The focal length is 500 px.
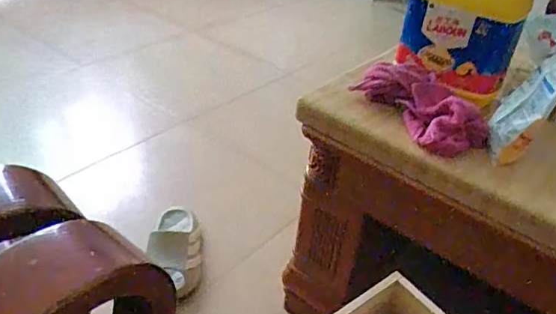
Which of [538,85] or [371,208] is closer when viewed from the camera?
[538,85]

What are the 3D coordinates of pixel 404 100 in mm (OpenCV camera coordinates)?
(224, -101, 880)

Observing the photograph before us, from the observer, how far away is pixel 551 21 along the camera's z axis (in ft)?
3.621

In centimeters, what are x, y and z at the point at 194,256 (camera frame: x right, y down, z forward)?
(-22.9, 27.3, 140.3)

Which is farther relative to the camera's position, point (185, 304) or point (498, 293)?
point (185, 304)

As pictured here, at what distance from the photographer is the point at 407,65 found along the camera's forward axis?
0.909m

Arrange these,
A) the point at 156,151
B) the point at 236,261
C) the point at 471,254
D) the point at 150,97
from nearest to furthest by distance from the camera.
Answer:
the point at 471,254 → the point at 236,261 → the point at 156,151 → the point at 150,97

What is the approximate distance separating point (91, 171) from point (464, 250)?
57.75 inches

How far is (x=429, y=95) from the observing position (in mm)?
846

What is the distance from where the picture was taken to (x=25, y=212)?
24.88 inches

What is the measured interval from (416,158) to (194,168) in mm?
1195

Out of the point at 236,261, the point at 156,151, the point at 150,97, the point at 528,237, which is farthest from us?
the point at 150,97

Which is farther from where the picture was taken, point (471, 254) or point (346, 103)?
point (346, 103)

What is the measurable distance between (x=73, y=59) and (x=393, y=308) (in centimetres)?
191.9

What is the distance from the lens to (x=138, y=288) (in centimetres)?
58.9

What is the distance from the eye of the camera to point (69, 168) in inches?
89.22

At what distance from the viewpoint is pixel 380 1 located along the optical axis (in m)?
2.464

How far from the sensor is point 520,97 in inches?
31.06

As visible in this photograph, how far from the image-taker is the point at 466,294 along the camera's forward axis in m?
0.840

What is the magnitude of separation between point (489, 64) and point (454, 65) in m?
0.061

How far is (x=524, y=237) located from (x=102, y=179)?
5.025 ft

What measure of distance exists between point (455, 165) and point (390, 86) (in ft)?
0.660

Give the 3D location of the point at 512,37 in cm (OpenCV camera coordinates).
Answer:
(41.3, -21.1, 86.6)
